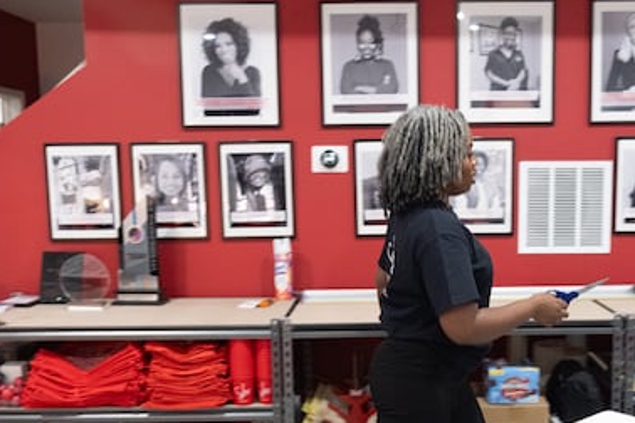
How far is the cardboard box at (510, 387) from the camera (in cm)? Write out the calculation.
Endpoints: (486, 385), (540, 385)
Actual size: about 21.7 cm
Size in pixels = 540 - 486 = 54 px
Focal length: about 810 px
Depth = focal length * actual size / size in pixels = 810 * 21.7 / 54 = 325.5 cm
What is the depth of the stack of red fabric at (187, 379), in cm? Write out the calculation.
Endpoints: (145, 380), (230, 380)
Actual size: about 33.8 cm
Size in pixels = 230 - 145 = 85 px
Depth = focal length * actual size / size in pixels = 810 * 33.8 / 85 = 322.1 cm
